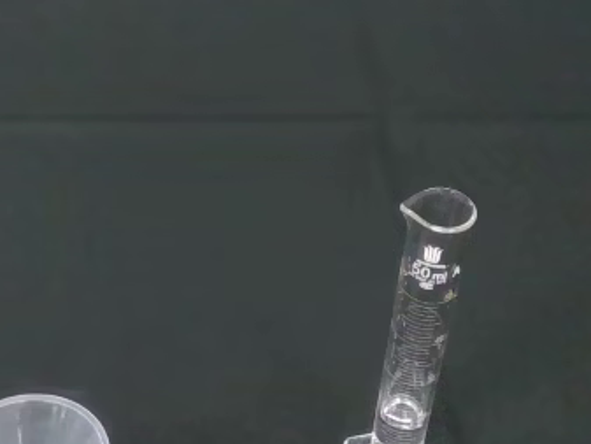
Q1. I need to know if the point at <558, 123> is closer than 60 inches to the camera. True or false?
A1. True

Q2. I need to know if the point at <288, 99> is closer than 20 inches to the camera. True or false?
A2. False

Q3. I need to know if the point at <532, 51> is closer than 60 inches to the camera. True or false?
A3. True

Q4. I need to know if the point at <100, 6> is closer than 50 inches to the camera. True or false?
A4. True

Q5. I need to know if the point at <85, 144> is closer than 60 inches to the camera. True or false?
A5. True

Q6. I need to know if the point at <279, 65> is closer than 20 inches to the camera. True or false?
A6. False

